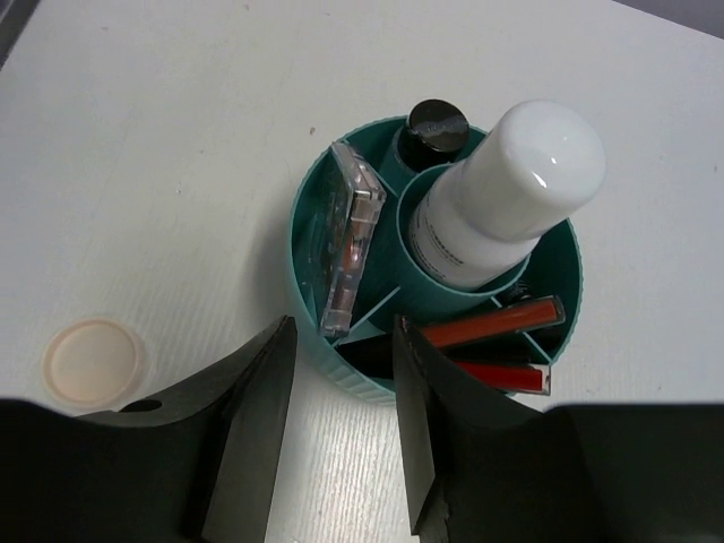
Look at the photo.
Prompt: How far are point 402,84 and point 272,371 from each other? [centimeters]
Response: 30.9 cm

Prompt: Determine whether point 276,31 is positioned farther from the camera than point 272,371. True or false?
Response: true

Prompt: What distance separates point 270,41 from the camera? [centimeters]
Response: 34.2 cm

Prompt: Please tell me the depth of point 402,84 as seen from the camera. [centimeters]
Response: 35.7 cm

